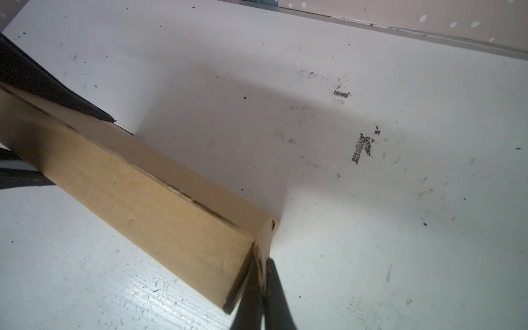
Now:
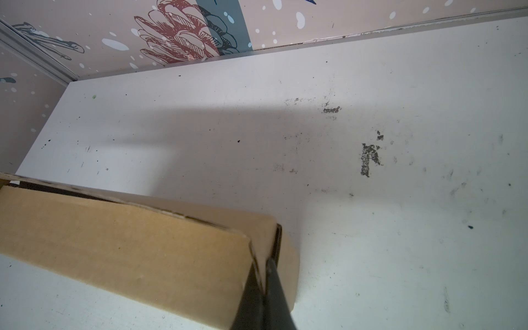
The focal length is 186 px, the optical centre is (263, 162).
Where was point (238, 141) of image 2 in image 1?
[245, 97]
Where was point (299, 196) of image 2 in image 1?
[291, 165]
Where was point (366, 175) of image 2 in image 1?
[356, 162]
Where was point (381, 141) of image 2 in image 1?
[377, 135]
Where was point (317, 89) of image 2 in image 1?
[333, 69]
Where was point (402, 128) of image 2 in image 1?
[398, 129]
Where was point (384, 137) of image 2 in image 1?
[380, 132]
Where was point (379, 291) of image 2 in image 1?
[340, 257]
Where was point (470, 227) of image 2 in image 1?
[425, 224]
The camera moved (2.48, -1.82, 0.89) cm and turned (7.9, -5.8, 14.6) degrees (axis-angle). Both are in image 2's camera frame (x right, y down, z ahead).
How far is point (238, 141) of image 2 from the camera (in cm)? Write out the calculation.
In image 1: (245, 97)
Lens distortion: small
Without the rotation = (245, 97) rotated by (-7.9, 5.8, -14.6) degrees = (252, 129)
Shift in x = 252 - 238 = 14 px
Pixels from centre = 252 - 263 = -11 px
Depth = (focal length * move right - pixels from centre * move ahead) / shift = (186 * 2.48 - (-11) * 0.89) / 14 = (461.28 - (-9.79)) / 14 = 471.07 / 14 = 33.6 cm
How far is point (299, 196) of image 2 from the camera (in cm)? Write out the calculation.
In image 1: (291, 165)
Lens distortion: small
Without the rotation = (291, 165) rotated by (-7.9, 5.8, -14.6) degrees = (314, 181)
Shift in x = 314 - 299 = 15 px
Pixels from centre = 314 - 263 = 51 px
Depth = (focal length * move right - pixels from centre * move ahead) / shift = (186 * 2.48 - 51 * 0.89) / 15 = (461.28 - 45.39) / 15 = 415.89 / 15 = 27.7 cm
